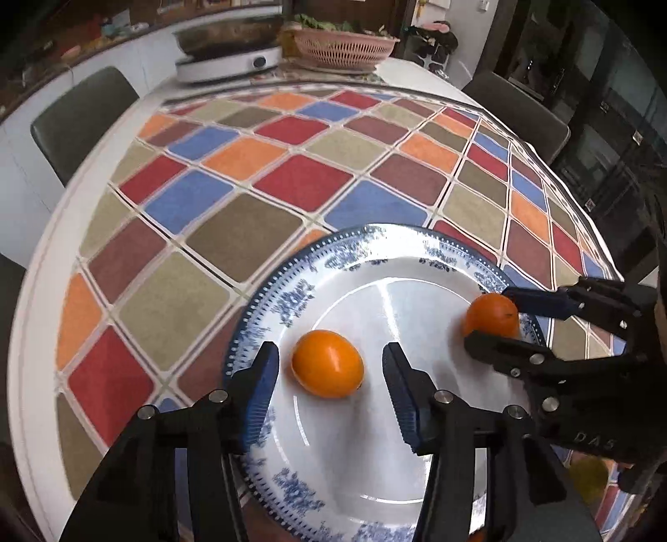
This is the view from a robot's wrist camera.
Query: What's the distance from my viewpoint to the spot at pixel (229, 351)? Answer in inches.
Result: around 4.9 inches
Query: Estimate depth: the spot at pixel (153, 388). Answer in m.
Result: around 0.119 metres
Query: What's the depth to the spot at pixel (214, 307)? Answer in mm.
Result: around 149 millimetres
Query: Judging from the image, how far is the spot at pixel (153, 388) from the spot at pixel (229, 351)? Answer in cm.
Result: around 6.1 centimetres
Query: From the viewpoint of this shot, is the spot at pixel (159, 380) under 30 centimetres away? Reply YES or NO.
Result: YES
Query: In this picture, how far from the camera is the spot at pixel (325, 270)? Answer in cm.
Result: around 15.7 centimetres
